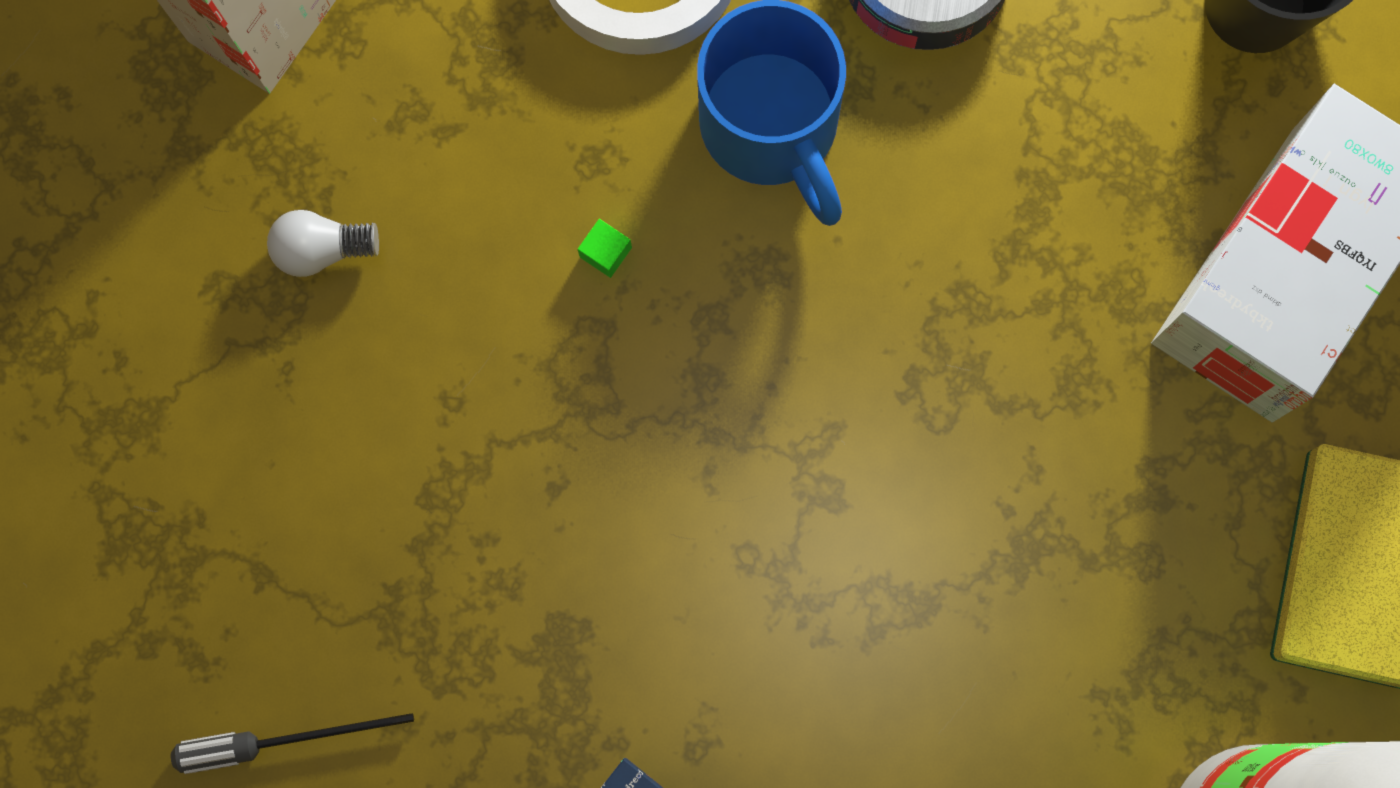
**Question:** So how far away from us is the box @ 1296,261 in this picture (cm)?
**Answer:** 99.1

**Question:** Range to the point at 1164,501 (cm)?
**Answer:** 105.0

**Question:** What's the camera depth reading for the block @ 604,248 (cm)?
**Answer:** 105.5

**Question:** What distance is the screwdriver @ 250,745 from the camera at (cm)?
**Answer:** 102.3

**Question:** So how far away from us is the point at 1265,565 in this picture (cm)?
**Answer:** 104.4

